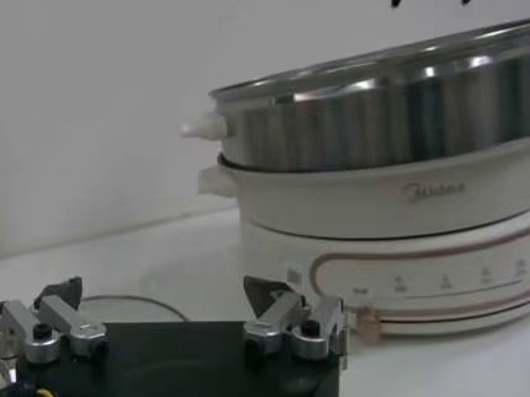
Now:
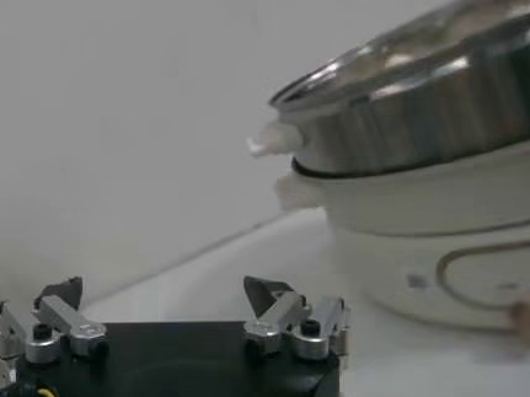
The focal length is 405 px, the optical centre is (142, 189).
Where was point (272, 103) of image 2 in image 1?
[213, 94]
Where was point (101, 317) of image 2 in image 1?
[13, 268]
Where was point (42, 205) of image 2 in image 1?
out of view
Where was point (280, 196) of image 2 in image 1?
[203, 181]
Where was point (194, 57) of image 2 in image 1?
[163, 39]
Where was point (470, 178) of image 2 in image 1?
[355, 190]
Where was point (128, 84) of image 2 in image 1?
[94, 48]
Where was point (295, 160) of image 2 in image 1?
[224, 151]
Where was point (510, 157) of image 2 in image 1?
[389, 177]
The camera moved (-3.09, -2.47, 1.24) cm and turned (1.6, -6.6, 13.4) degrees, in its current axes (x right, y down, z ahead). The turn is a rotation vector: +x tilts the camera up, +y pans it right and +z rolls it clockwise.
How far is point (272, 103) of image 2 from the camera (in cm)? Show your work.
In image 1: (213, 94)
Lens distortion: small
With the camera's turn undone = (213, 94) rotated by (-1.6, 6.6, -13.4) degrees = (238, 84)
Disparity in x = 238 - 272 = -34 px
Pixels from centre = 238 - 142 = 96 px
Depth = (focal length × move right - pixels from centre × move ahead) / disparity = (405 × (-3.09) - 96 × 1.24) / (-34) = (-1251.45 - 119.04) / (-34) = -1370.49 / (-34) = 40.3 cm
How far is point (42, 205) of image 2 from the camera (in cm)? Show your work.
In image 1: out of view, so can't triangulate
Depth ≈ 74.3 cm
